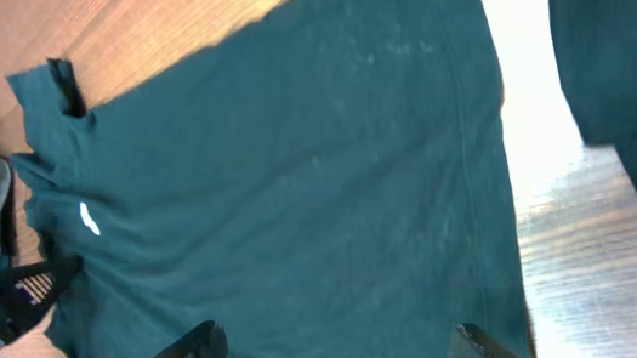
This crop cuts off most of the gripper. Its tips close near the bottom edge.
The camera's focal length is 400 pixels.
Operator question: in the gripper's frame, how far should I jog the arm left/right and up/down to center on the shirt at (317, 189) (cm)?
1.5 centimeters to the left; 3.9 centimeters down
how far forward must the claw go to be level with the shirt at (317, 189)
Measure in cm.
Around 18.4 centimeters
